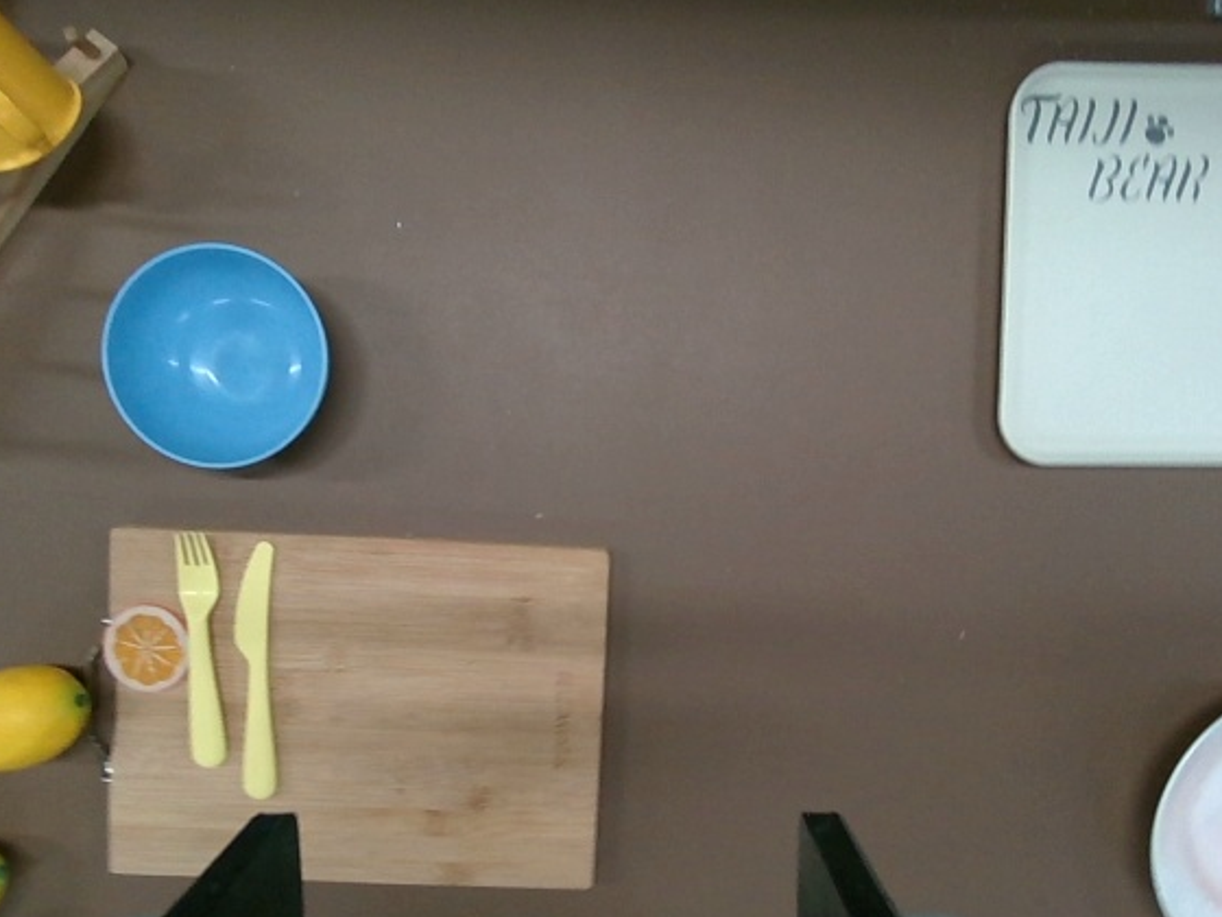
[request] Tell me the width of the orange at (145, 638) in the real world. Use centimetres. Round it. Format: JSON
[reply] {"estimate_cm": 5}
